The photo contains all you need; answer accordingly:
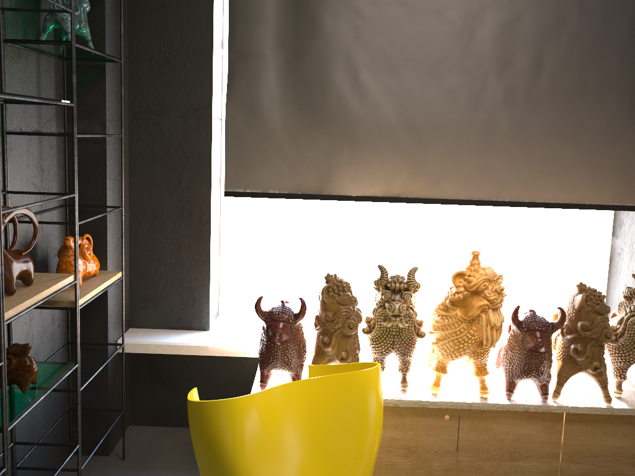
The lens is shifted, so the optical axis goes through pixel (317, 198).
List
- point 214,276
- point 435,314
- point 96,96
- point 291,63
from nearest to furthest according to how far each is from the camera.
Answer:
point 435,314
point 96,96
point 291,63
point 214,276

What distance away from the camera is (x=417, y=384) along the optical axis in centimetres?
249

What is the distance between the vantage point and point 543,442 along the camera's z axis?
240 centimetres

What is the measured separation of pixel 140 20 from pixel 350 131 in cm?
121

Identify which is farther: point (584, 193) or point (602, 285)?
point (602, 285)

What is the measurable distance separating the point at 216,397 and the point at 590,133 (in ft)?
8.03

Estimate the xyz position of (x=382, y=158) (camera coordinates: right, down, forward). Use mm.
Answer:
(341, -205, 2859)

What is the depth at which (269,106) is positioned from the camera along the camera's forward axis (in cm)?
284

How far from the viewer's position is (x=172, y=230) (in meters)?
2.92

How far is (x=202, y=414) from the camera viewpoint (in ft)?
5.14

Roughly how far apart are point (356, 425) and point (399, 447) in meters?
0.80

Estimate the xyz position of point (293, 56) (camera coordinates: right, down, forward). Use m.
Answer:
(-0.13, -0.73, 2.81)

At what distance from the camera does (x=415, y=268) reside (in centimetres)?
229

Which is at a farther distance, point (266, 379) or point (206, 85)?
point (206, 85)

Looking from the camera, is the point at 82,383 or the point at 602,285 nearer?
the point at 82,383

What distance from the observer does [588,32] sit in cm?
280

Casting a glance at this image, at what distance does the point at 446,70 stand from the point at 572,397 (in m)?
1.65

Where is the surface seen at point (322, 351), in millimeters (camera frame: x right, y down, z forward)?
(23, 654, 2344)

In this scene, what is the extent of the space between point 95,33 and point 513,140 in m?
2.12

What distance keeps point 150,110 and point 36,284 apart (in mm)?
1192

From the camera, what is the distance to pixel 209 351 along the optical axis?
2.81 meters

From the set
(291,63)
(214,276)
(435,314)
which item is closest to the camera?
(435,314)

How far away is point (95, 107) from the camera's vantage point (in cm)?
256
